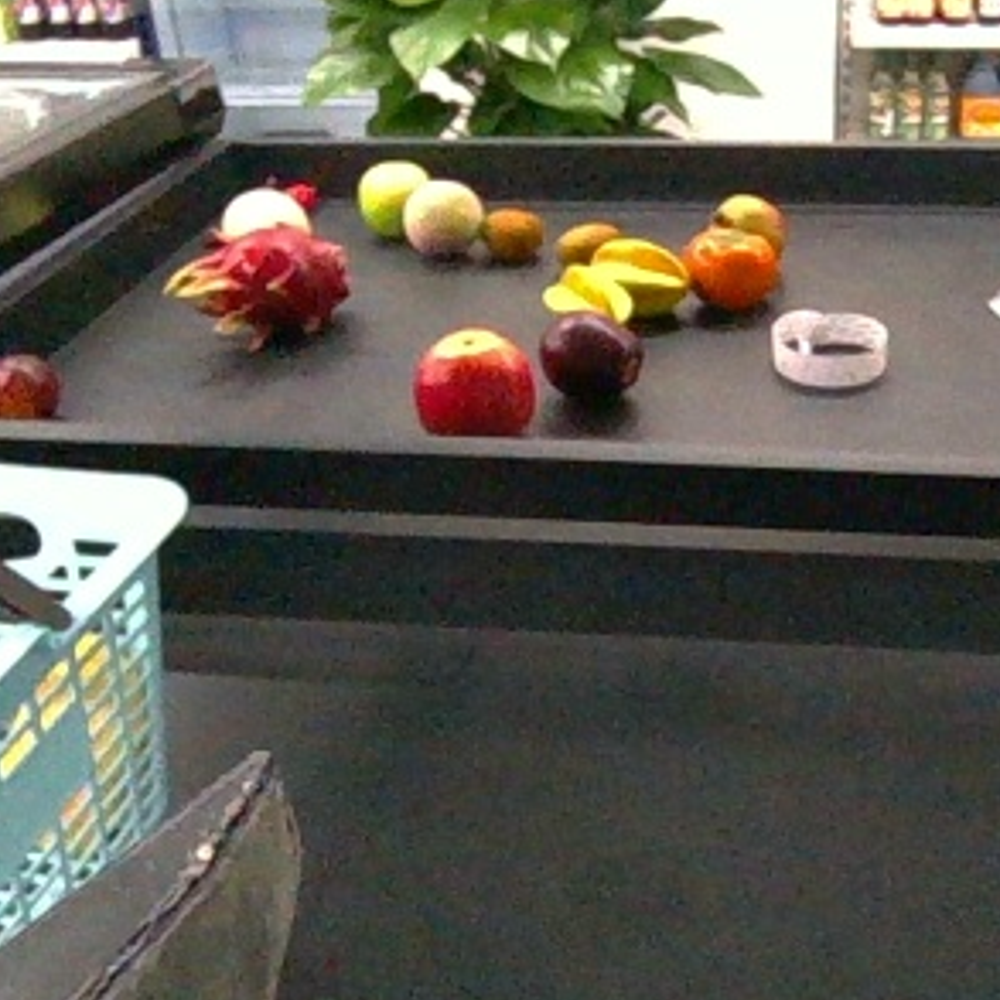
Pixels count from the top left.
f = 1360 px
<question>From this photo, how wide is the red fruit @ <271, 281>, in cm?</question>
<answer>approximately 9.2 centimeters</answer>
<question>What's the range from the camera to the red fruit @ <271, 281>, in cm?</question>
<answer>approximately 119.5 centimeters</answer>
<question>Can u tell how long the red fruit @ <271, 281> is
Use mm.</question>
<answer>approximately 137 millimeters</answer>
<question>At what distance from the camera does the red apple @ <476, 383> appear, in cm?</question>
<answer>approximately 103.0 centimeters</answer>
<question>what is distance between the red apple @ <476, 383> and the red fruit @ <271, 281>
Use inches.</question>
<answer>approximately 11.2 inches</answer>
